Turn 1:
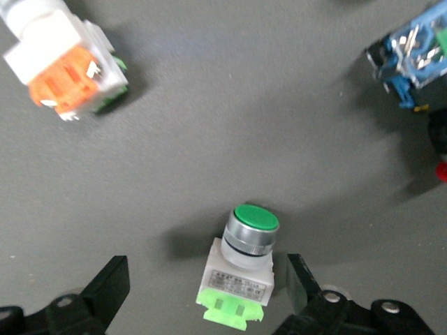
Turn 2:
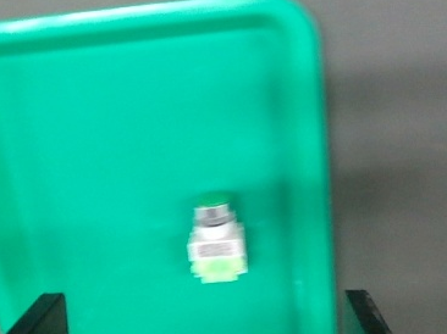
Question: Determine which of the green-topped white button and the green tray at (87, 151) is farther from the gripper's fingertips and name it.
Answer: green tray

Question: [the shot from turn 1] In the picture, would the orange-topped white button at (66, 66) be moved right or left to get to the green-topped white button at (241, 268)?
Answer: right

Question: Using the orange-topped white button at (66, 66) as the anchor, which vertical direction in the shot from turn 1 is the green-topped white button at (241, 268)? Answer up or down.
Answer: down

